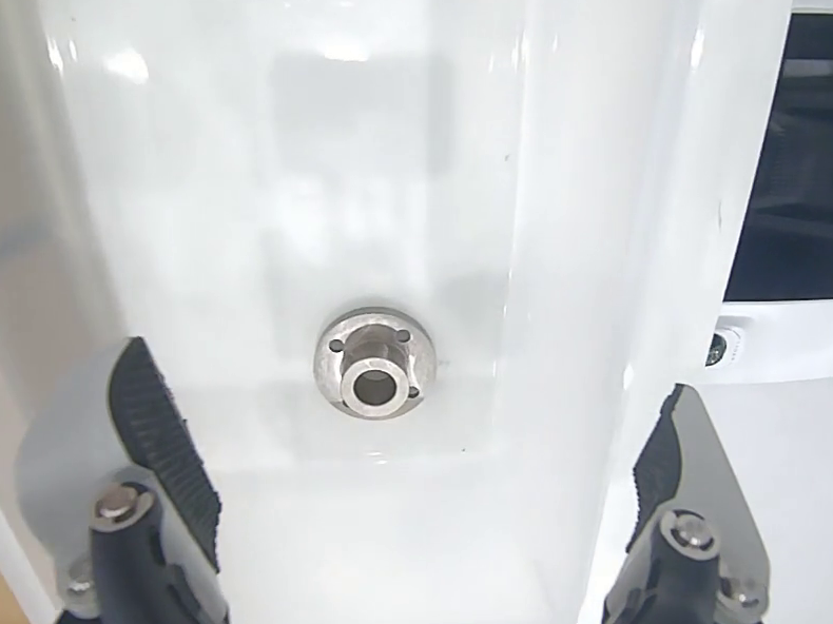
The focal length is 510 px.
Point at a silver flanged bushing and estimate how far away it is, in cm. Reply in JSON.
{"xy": [376, 358], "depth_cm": 21.4}
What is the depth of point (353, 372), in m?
0.214
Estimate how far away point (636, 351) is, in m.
0.245
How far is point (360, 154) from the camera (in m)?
0.195
